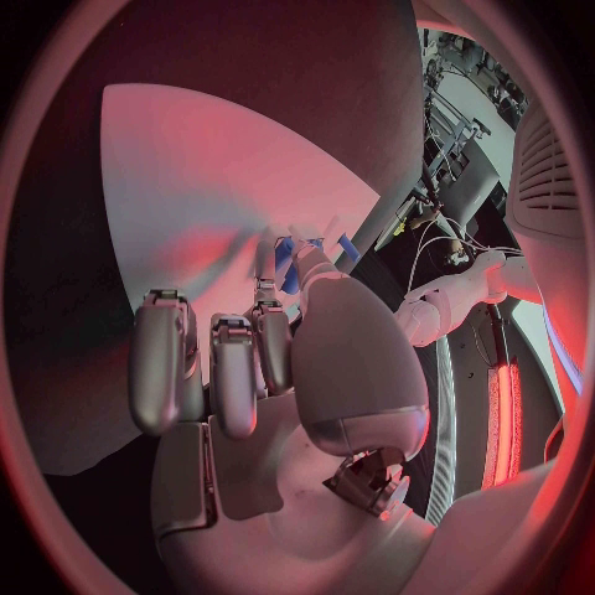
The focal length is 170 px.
So how far away from us is the spot at (330,228) in this picture?
217 mm.
What's the camera's distance to the spot at (309,221)?
177 mm.
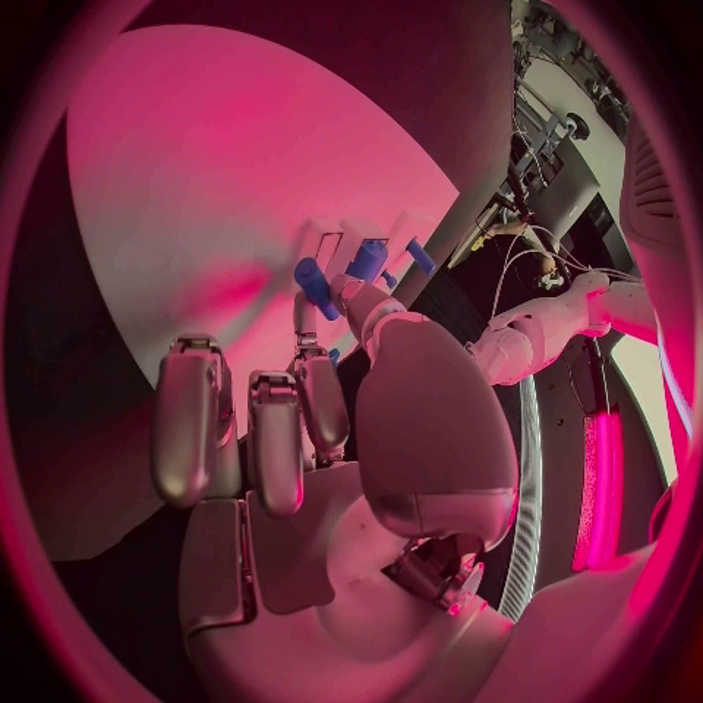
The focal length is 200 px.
So how far away from us is the spot at (344,129) in this picture?
76 mm.
What's the camera's distance to the spot at (353,170)?
101 mm.
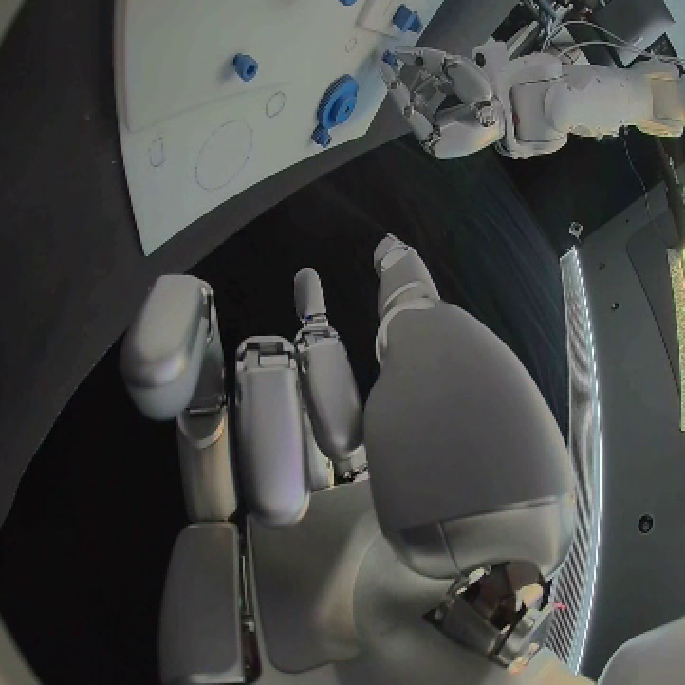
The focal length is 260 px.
So how far away from us is the spot at (249,124) in this picture?
196 mm.
What's the camera's distance to the spot at (232,224)?
303 mm.
